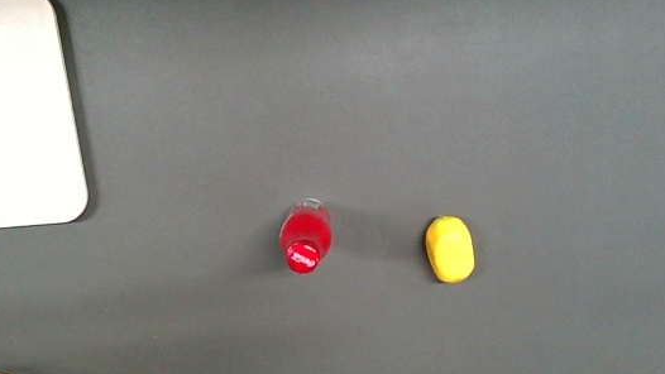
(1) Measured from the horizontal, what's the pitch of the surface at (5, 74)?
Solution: 0 deg
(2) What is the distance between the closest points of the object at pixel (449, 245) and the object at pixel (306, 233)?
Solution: 11.8 cm
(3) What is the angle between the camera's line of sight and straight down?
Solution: 5 deg
